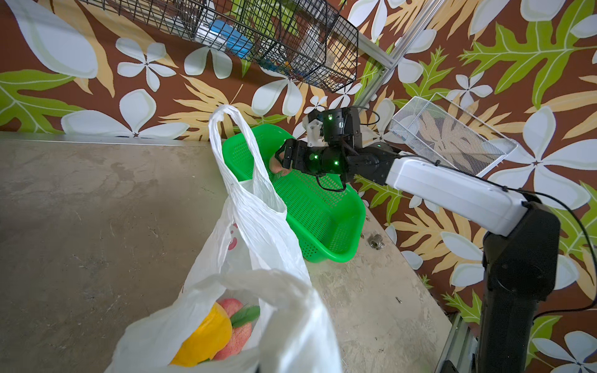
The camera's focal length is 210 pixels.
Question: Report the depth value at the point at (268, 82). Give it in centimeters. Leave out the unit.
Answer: 58.1

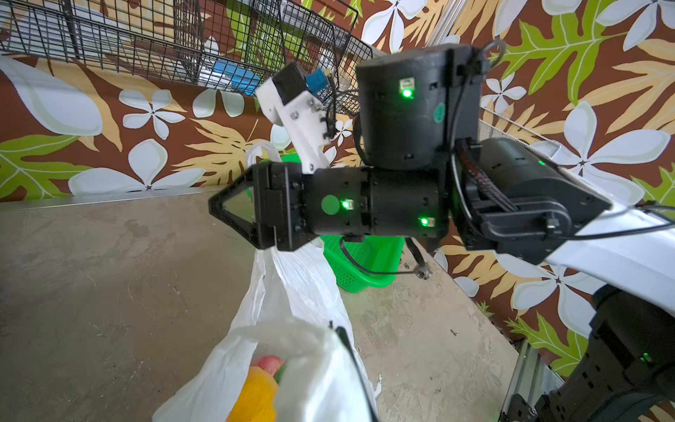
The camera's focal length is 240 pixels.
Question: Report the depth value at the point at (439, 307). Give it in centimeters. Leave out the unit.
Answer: 62.8

